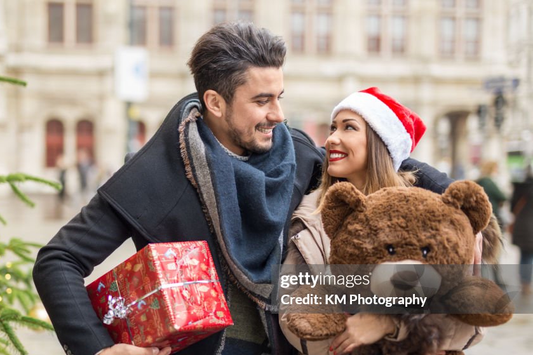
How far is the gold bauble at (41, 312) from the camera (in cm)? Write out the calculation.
Endpoints: (29, 313), (50, 321)
Actual span ≈ 12.9 cm
Span in the image = √((50 − 29)² + (321 − 313)²) = 22 px
Focal length ≈ 700 px
Depth = focal length × actual span ÷ span in the image = 700 × 12.9 ÷ 22 = 410.5 cm
